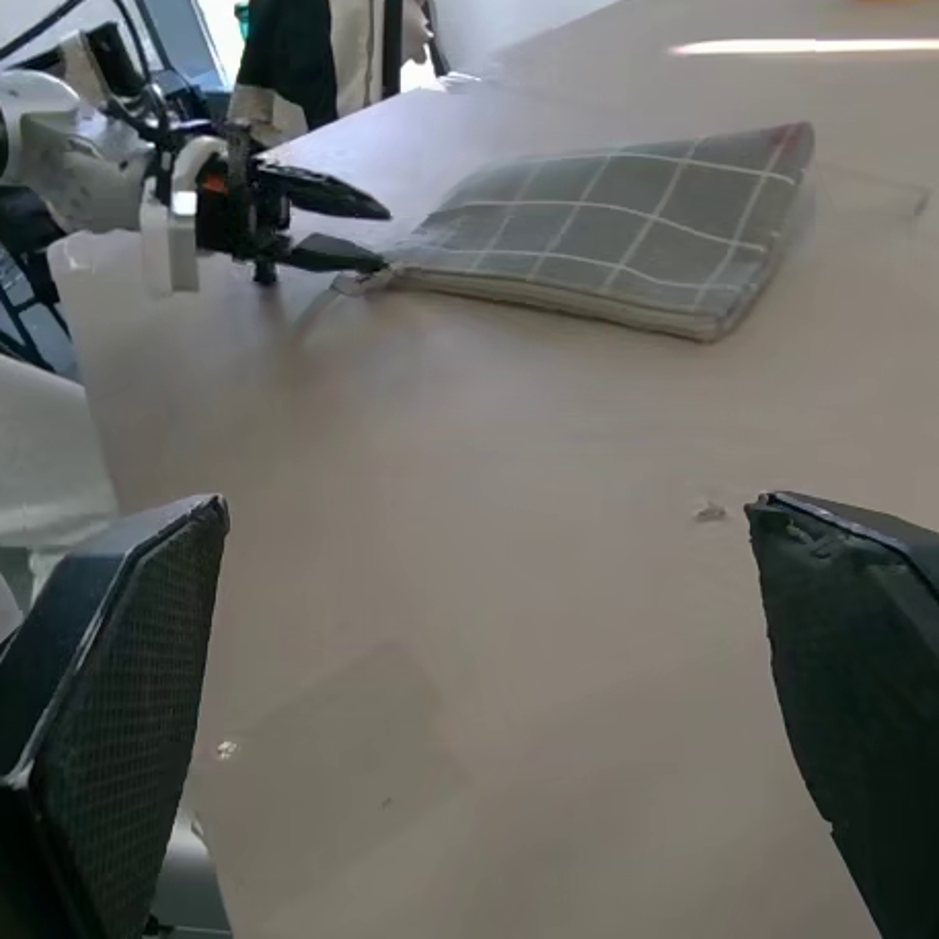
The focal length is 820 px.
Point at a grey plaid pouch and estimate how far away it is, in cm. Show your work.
Position in the image: (642, 235)
Endpoints: (388, 279), (786, 228)
Apparent span = sqrt((786 - 388)^2 + (279 - 228)^2) = 401 px
Real span ≈ 19.9 cm
Distance = focal length * real span / apparent span = 820 * 19.9 / 401 = 40.7 cm
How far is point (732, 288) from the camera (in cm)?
33.7
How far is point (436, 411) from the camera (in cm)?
34.5
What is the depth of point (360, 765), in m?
0.222
